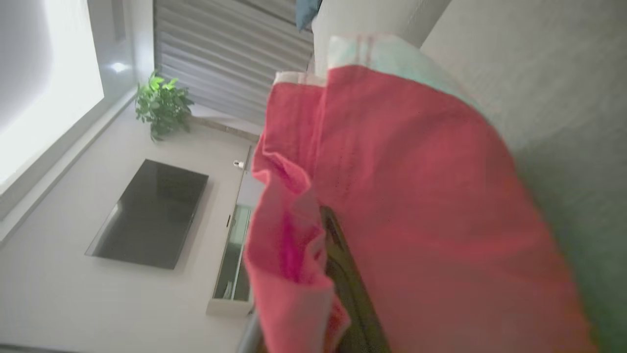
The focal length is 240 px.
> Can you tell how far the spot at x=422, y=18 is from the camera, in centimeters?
37.8 cm
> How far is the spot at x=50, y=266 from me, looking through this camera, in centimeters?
188.6 cm
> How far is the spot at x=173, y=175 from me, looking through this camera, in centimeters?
280.2 cm
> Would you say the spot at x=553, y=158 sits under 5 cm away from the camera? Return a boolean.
false
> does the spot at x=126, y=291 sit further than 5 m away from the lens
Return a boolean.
false
